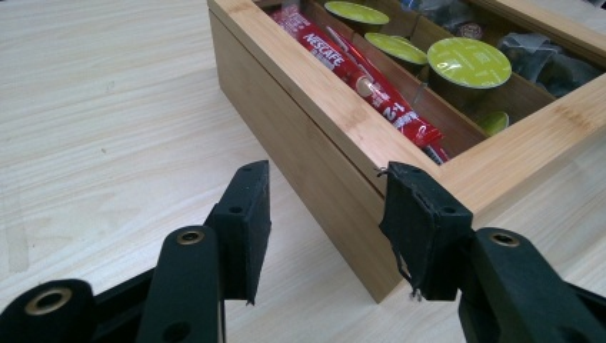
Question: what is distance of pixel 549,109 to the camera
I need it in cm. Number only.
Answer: 16.5

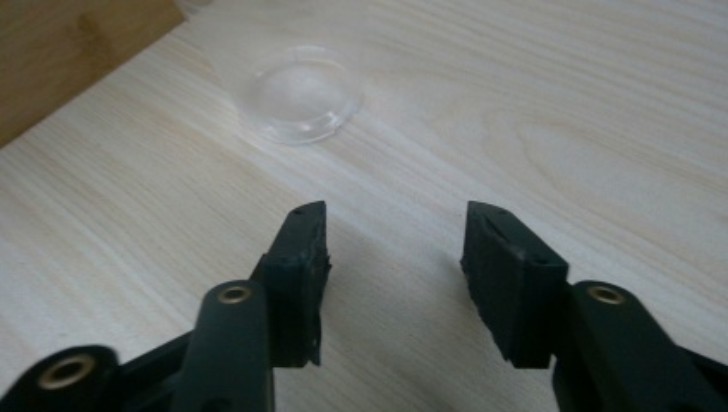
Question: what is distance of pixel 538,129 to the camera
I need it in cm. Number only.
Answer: 14.0

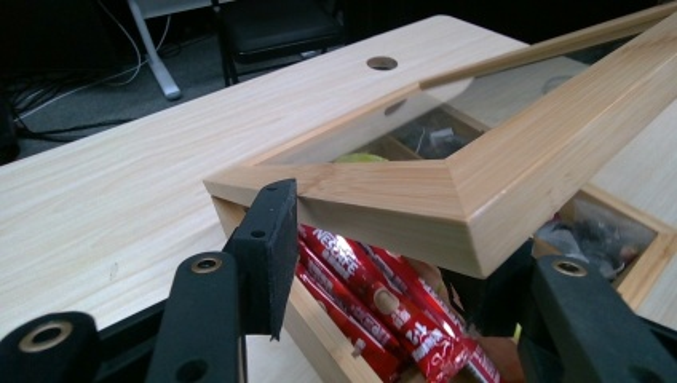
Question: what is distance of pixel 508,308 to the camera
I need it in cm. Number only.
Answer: 7.8

